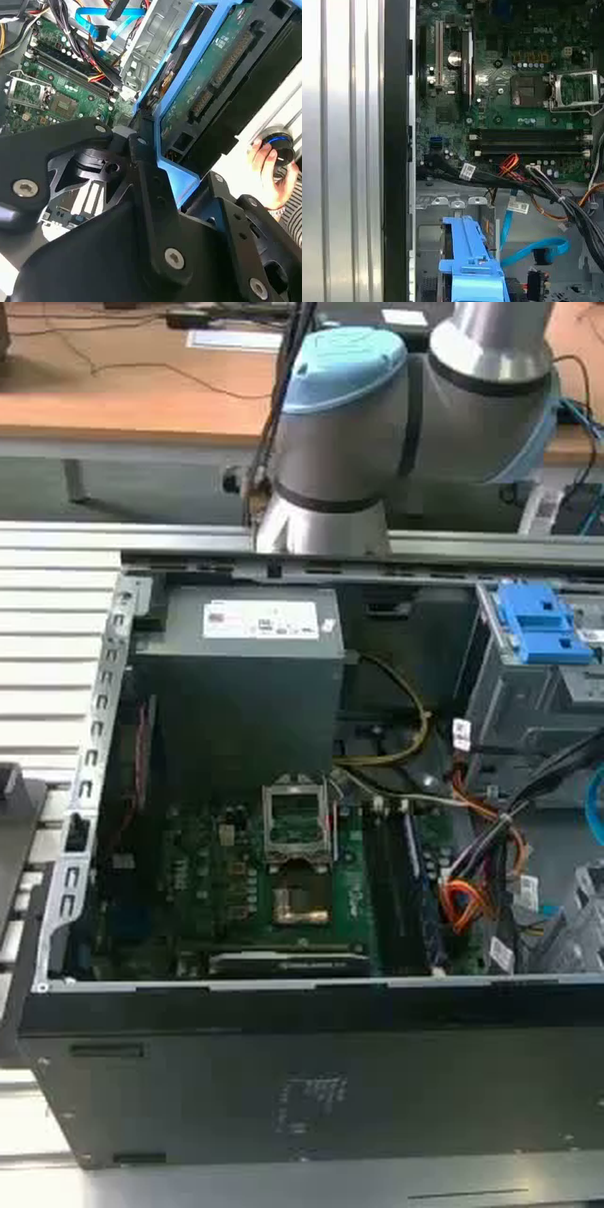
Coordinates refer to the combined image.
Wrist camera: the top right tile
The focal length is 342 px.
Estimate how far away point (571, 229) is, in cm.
46.5
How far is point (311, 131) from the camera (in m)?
0.465
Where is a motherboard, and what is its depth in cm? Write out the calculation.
Pixel: (516, 83)
Endpoints: (498, 164), (511, 9)
Span in pixels = √((511 − 498)² + (164 − 9)²) = 156 px
True span ≈ 20.9 cm
Distance from the camera = focal length × true span / span in pixels = 342 × 20.9 / 156 = 45.8 cm
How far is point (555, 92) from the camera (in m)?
0.443
